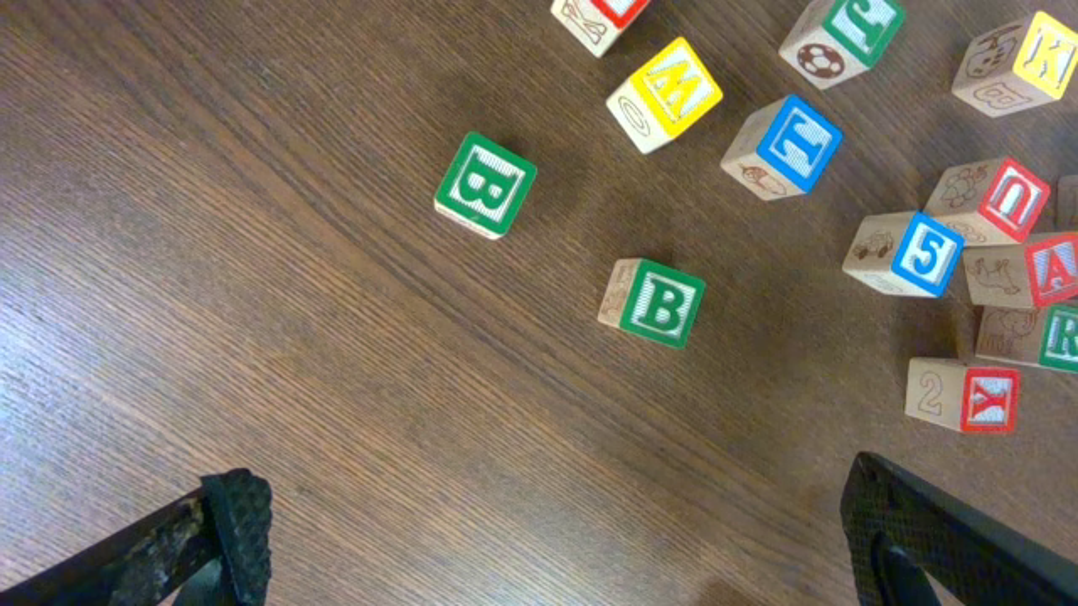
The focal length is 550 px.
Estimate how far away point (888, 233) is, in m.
0.248
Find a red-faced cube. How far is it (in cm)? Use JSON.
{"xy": [989, 196], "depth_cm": 24.4}
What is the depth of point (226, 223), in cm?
22.0
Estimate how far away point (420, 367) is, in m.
0.236
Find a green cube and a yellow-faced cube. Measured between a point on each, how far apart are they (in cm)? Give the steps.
Green cube: at (484, 187), depth ≈ 20.6 cm
Yellow-faced cube: at (667, 93), depth ≈ 21.6 cm
Difference in the image plane ≈ 8.2 cm
Depth difference = 21.6 - 20.6 = 1.0 cm
Distance = √(difference in the image plane² + depth difference²) = √(8.2² + 1.0²) = 8.3 cm
